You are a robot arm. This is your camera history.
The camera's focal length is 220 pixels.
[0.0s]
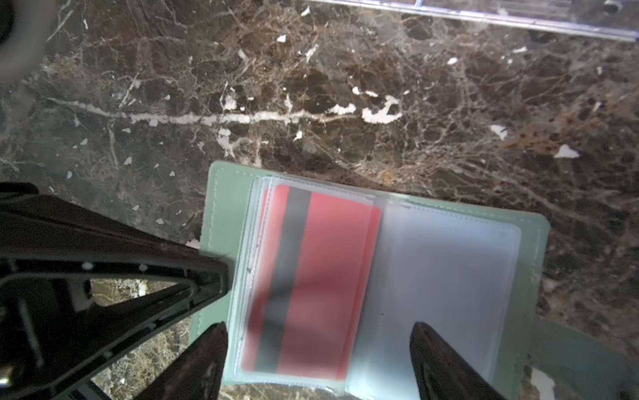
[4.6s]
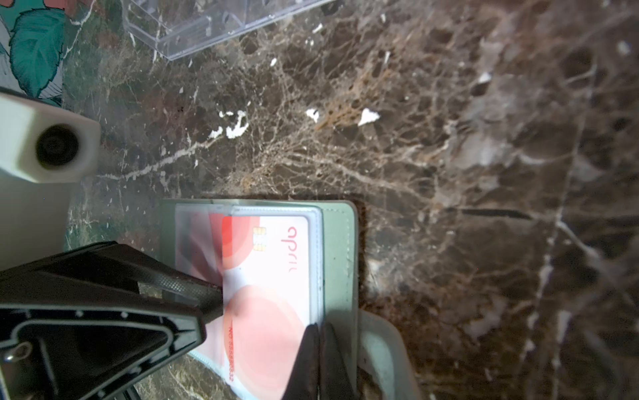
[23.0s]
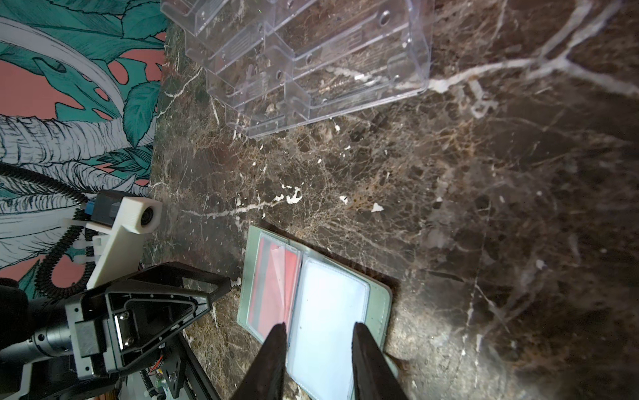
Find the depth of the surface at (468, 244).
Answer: ~119 millimeters
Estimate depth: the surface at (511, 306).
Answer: ~106 millimeters
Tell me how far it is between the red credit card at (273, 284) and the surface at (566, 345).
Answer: ~184 millimeters
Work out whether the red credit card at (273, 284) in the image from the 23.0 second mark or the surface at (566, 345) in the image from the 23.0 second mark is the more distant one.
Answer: The red credit card at (273, 284) in the image from the 23.0 second mark
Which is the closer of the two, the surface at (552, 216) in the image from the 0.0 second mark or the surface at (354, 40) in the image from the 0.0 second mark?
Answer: The surface at (552, 216) in the image from the 0.0 second mark
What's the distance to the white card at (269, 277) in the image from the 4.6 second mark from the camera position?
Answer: ~108 millimeters
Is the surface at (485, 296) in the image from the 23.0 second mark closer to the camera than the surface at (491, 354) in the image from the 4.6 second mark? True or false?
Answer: False
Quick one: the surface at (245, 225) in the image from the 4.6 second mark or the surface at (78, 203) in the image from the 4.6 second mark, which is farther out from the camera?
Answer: The surface at (78, 203) in the image from the 4.6 second mark
